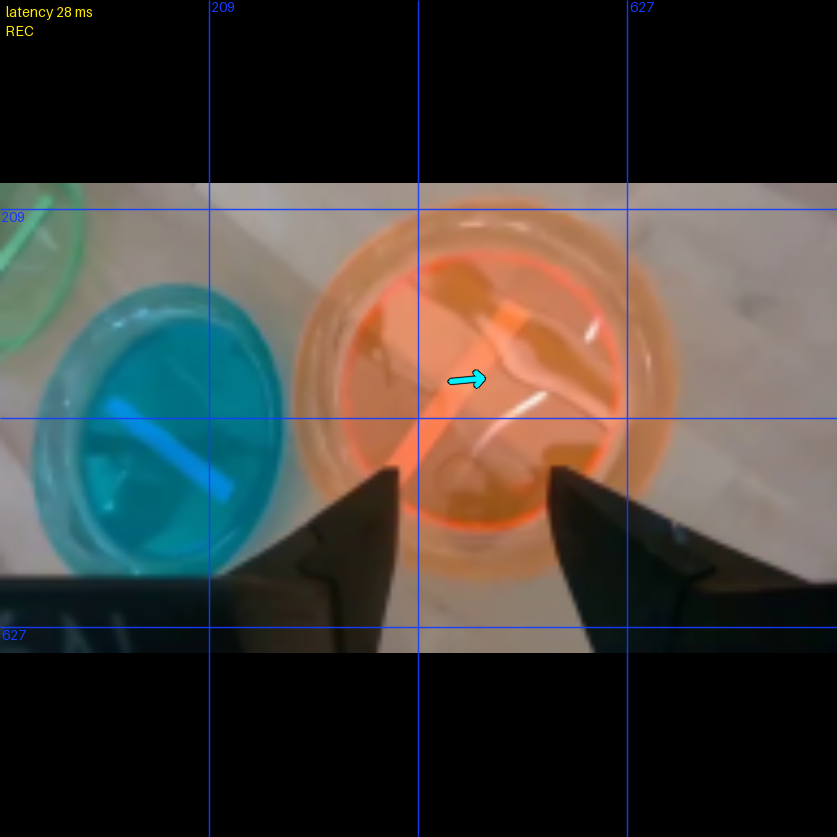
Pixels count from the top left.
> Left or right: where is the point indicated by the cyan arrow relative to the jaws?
Right.
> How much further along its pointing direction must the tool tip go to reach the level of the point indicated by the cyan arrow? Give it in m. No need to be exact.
About 0.09 metres.
